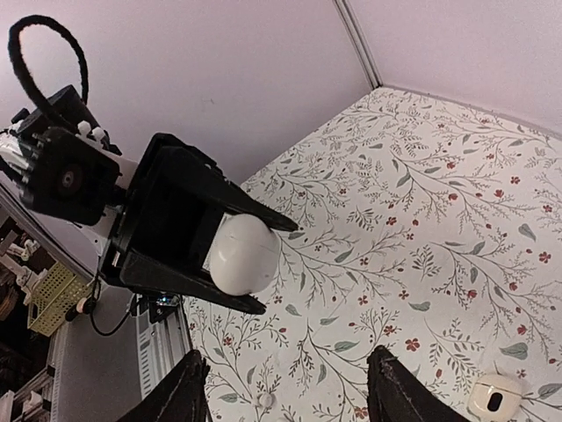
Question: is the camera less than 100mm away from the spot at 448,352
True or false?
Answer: False

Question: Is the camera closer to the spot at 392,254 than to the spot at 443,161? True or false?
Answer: True

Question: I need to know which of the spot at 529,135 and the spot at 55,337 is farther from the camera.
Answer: The spot at 55,337

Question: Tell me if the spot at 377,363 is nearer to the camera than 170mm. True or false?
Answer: True

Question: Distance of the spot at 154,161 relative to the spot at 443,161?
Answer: Approx. 470mm

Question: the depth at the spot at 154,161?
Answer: Approx. 161mm

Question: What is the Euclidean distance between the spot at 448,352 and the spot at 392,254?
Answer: Approx. 162mm

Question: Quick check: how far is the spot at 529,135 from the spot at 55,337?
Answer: Approx. 1310mm

